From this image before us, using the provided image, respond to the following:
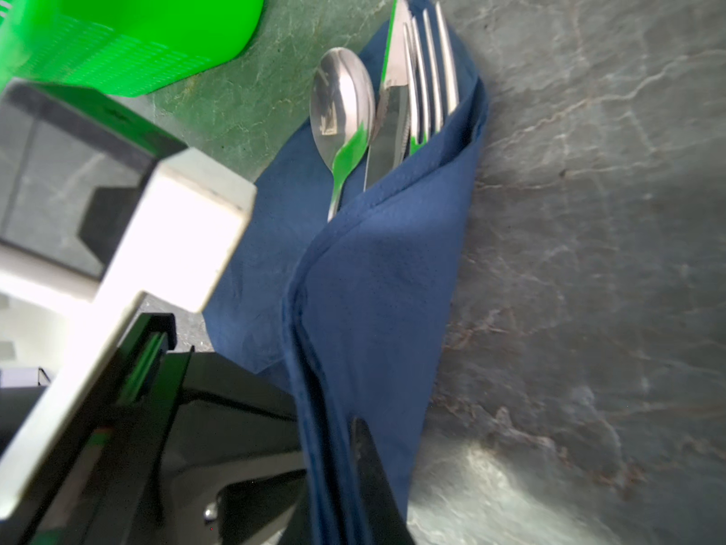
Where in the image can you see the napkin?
[370,292]

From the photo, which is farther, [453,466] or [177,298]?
[453,466]

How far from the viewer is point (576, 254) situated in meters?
0.099

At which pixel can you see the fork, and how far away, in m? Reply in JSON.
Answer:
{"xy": [432, 66], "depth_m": 0.115}

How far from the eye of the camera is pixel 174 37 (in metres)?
0.149

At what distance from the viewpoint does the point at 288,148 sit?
0.161 meters

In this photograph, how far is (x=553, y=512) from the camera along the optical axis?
0.104 m

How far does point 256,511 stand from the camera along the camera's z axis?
0.395 ft

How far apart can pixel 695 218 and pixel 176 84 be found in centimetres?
30.3

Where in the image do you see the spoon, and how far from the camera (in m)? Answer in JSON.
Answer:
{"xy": [342, 94], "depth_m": 0.121}

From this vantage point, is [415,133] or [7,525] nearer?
[7,525]

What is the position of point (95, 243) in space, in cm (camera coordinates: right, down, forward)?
(-5.4, -0.6, 5.8)

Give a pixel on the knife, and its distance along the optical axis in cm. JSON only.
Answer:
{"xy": [392, 123], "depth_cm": 12.3}

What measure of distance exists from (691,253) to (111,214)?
5.47 inches

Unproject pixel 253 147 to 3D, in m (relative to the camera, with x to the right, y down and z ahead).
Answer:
(-0.067, -0.071, 0.180)

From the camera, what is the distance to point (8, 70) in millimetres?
141

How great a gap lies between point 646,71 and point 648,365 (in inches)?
3.02

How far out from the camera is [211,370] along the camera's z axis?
11.3 cm

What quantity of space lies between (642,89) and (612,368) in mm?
75

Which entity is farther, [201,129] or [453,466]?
[201,129]

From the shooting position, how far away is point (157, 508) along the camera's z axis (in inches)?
3.35
